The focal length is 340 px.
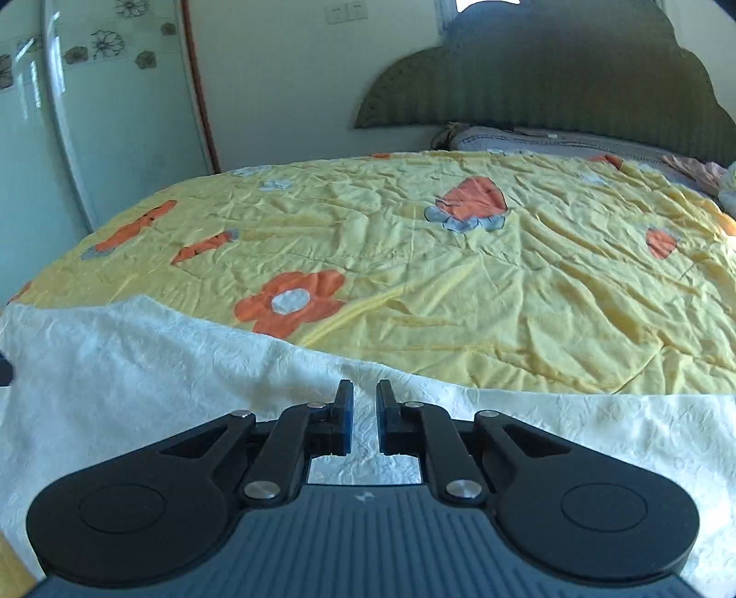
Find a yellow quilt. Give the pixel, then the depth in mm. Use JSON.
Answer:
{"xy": [506, 285], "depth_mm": 268}

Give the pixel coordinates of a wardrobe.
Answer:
[69,137]

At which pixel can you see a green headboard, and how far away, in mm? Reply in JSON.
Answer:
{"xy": [552, 77], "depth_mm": 1003}

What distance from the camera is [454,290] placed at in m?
0.272

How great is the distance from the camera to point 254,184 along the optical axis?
0.625 m

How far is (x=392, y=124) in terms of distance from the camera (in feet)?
4.267

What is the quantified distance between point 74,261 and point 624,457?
29.64 inches

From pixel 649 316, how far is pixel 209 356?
33.8 cm

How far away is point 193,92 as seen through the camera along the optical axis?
1286 millimetres

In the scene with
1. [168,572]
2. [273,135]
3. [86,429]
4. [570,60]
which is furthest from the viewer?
[273,135]

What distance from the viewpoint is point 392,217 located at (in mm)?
397

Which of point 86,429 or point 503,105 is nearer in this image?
point 86,429

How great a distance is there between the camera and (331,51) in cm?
115.7

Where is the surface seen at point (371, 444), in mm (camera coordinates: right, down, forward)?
(4, 69, 164)

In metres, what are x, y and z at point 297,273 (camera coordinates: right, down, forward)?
(-0.063, -0.033, 0.324)

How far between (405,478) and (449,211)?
328 mm

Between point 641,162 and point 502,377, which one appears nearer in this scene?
point 502,377

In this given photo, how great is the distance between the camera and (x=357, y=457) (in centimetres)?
15.9

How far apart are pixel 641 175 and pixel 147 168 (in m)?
1.582

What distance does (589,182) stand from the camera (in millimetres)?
468
